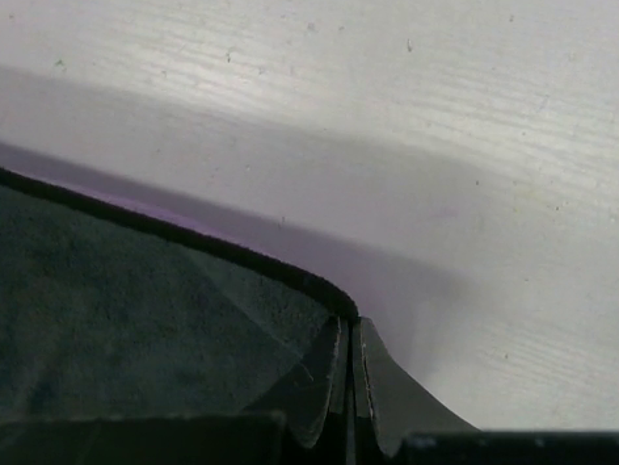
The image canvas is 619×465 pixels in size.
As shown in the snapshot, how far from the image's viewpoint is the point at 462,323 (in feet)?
0.747

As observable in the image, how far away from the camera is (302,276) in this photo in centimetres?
23.2

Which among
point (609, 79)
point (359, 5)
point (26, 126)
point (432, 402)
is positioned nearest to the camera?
point (432, 402)

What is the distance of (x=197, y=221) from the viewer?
0.254m

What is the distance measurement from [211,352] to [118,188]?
0.316ft

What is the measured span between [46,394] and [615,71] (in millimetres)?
297

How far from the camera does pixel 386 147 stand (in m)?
0.228

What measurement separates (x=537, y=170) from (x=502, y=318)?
0.218 ft

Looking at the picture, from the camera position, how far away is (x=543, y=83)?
8.18 inches

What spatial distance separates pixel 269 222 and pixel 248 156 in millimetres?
32

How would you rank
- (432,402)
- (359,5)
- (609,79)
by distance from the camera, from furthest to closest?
1. (359,5)
2. (609,79)
3. (432,402)

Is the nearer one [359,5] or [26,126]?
[359,5]

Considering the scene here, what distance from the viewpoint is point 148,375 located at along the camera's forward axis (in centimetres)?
24.0

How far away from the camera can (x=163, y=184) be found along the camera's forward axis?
10.13 inches

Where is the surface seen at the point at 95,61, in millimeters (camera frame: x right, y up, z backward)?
(-101, 81, -259)

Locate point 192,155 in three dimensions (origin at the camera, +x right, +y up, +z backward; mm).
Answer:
(-55, 36, -252)

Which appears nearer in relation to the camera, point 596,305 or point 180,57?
point 596,305

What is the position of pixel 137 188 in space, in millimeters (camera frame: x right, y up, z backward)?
(-84, 21, -262)

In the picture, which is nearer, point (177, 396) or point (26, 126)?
point (177, 396)

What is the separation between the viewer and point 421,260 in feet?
0.752

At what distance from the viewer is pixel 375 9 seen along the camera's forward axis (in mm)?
222

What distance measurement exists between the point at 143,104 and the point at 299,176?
83 millimetres

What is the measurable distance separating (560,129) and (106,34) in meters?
0.210
